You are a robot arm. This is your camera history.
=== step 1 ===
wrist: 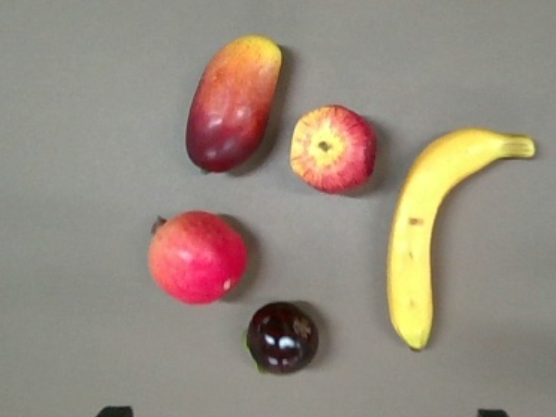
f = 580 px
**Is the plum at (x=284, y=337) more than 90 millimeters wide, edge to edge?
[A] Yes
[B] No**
B

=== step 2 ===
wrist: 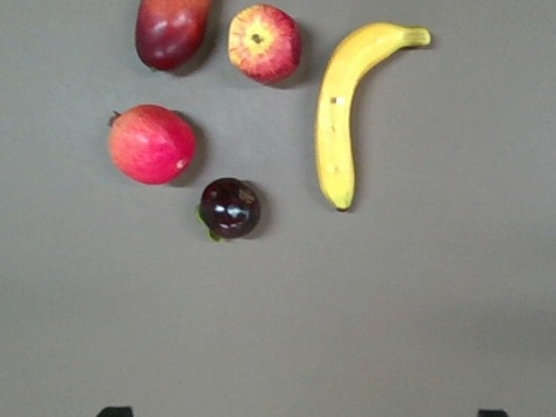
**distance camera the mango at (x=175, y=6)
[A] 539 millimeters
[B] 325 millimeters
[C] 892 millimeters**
A

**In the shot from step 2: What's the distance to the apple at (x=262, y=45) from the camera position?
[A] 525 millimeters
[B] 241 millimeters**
A

